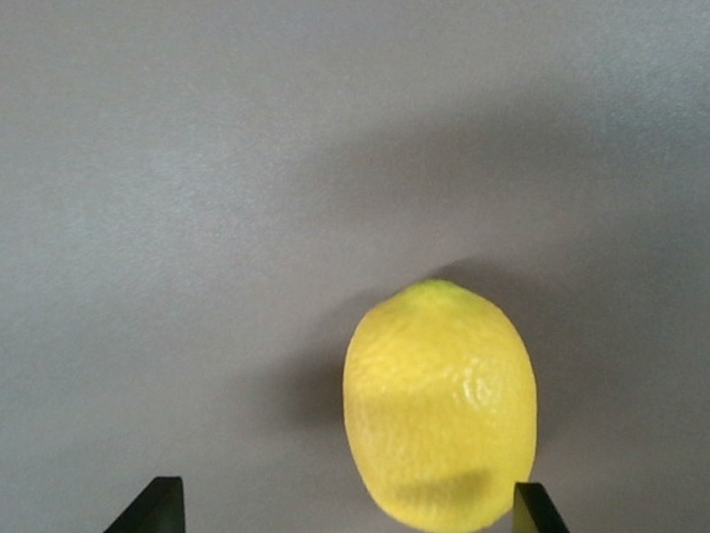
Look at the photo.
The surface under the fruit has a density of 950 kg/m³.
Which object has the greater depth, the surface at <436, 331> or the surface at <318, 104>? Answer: The surface at <318, 104> is the farther one.
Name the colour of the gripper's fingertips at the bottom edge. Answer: Black
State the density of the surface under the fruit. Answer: The surface under the fruit has a density of 950 kg/m³.
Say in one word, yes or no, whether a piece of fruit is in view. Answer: Yes
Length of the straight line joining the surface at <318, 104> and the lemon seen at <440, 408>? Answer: The distance is about 0.113 m.
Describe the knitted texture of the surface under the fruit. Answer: The surface is not knitted; it looks smooth and plain.
